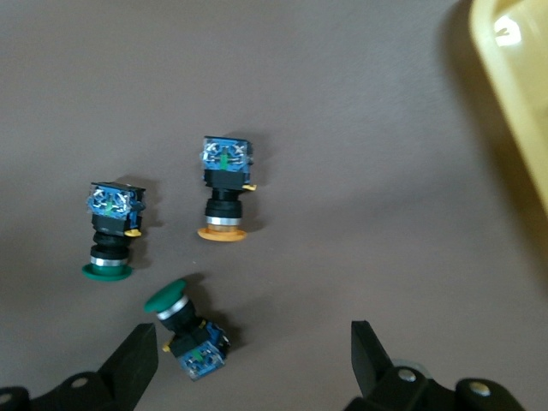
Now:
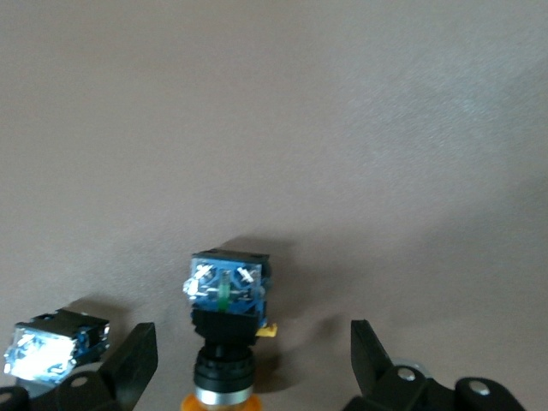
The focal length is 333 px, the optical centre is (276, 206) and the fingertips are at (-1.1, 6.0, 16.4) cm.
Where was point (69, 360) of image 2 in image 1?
[127, 204]
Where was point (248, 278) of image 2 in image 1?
[239, 151]
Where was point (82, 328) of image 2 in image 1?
[132, 188]
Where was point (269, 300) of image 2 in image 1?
[251, 172]
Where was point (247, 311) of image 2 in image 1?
[238, 170]
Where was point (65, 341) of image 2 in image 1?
[123, 193]
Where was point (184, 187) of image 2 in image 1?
[196, 99]
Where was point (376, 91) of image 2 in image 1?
[322, 35]
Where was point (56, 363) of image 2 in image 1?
[118, 206]
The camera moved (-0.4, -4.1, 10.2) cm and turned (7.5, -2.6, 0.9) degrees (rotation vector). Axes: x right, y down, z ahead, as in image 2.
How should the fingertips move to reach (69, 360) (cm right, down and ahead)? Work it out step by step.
Same point in image 1: (127, 204)
Lens distortion: small
Corrected for the turn = (127, 204) rotated by (-7.5, 2.6, -0.9) degrees = (144, 250)
Disparity in y = 250 - 360 = -110 px
Pixels from centre = 250 - 206 = 44 px
Depth = (focal length * move down - pixels from centre * move ahead) / disparity = (333 * (-4.1) - 44 * 10.2) / (-110) = (-1365.3 - 448.8) / (-110) = -1814.1 / (-110) = 16.5 cm
Right of the camera ~ -10.4 cm
Down from the camera ~ 7.7 cm
Offset = (right, down, depth) - fingertips = (-10.4, 7.7, 16.5) - (-1.1, 6.0, 16.4) = (-9.3, 1.7, 0.1) cm
If I closed now, would that point be between the fingertips? no
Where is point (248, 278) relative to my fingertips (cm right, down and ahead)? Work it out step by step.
Same point in image 1: (239, 151)
Lens distortion: small
Corrected for the turn = (239, 151) rotated by (-7.5, 2.6, -0.9) degrees = (254, 196)
Disparity in y = 196 - 278 = -82 px
Pixels from centre = 196 - 206 = -10 px
Depth = (focal length * move down - pixels from centre * move ahead) / disparity = (333 * (-4.1) - (-10) * 10.2) / (-82) = (-1365.3 - (-102)) / (-82) = -1263.3 / (-82) = 15.4 cm
Right of the camera = (x - centre x) * depth / focal length = (248 - 276) * 15.4 / 333 = -1.3 cm
Down from the camera = (y - centre y) * depth / focal length = (278 - 206) * 15.4 / 333 = 3.3 cm
Offset = (right, down, depth) - fingertips = (-1.3, 3.3, 15.4) - (-1.1, 6.0, 16.4) = (-0.2, -2.7, -1.0) cm
If I closed now, would that point be between the fingertips? no
